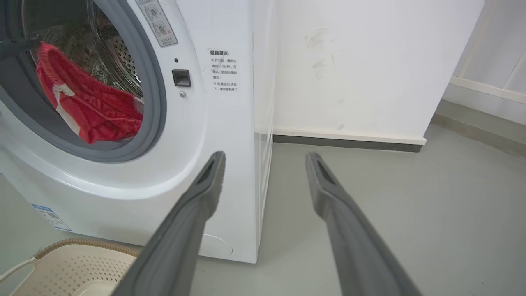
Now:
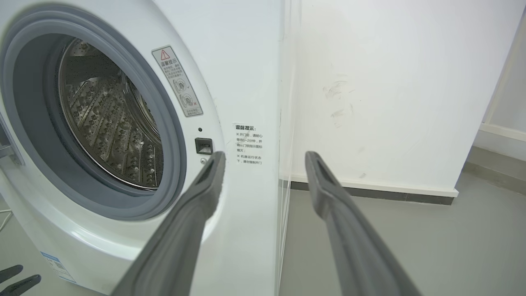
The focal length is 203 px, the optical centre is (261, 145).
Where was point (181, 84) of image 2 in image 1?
[153, 11]
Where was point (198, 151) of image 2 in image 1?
[176, 84]
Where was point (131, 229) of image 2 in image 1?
[119, 170]
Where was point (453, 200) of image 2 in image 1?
[421, 147]
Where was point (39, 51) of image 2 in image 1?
out of view
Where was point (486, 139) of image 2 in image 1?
[456, 92]
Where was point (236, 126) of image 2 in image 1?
[211, 52]
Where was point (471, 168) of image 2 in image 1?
[440, 120]
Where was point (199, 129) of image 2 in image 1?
[176, 60]
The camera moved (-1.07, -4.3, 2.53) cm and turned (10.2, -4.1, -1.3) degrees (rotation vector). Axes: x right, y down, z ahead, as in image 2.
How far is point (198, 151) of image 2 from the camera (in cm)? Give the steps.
In image 1: (176, 84)
Lens distortion: small
Without the rotation = (176, 84) rotated by (-10.2, 4.1, 1.3) degrees = (196, 121)
Disparity in y = 121 - 151 = -30 px
Pixels from centre = 121 - 145 = -24 px
Depth = (focal length * move down - pixels from centre * move ahead) / disparity = (203 * (-4.3) - (-24) * 2.53) / (-30) = (-872.9 - (-60.72)) / (-30) = -812.18 / (-30) = 27.1 cm
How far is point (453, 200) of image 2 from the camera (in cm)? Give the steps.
In image 1: (421, 147)
Lens distortion: too large to triangulate
Depth: about 84.2 cm
